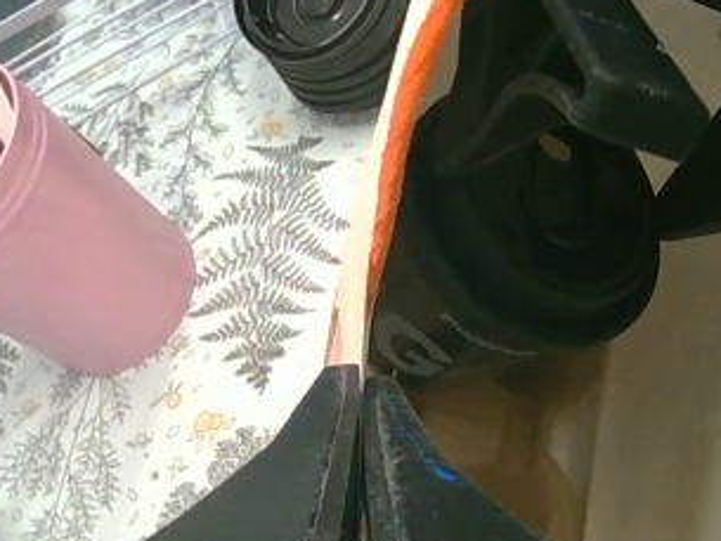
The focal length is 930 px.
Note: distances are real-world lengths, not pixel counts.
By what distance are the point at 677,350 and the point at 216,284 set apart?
0.269 metres

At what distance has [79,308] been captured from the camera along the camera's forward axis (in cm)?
46.8

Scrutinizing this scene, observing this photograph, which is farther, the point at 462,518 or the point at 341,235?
the point at 341,235

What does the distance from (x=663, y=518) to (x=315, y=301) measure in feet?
0.730

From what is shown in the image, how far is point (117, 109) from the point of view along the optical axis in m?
0.615

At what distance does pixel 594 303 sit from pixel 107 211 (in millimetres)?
275

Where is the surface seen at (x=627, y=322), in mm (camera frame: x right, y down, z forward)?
(80, 16, 278)

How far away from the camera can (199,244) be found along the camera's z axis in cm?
54.1

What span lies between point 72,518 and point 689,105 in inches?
16.83

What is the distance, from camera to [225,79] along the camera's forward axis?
592 millimetres

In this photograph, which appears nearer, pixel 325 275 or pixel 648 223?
pixel 648 223

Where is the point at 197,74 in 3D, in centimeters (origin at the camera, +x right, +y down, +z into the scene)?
(-10.5, -12.7, 60.3)

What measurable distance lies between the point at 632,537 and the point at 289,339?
21.7 cm

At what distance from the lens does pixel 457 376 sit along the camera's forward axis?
328 millimetres

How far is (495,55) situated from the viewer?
8.81 inches

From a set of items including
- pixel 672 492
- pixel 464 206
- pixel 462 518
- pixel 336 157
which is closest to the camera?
pixel 462 518

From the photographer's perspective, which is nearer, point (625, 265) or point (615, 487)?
point (625, 265)

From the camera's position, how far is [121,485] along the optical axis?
1.601ft

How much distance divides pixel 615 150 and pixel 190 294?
11.97 inches

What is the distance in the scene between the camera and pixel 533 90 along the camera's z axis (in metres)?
0.188

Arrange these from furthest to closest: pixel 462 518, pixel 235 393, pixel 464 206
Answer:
pixel 235 393 → pixel 464 206 → pixel 462 518

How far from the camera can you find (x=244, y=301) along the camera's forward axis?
20.18 inches

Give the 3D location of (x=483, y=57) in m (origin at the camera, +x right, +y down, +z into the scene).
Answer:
(0.031, -0.053, 0.231)
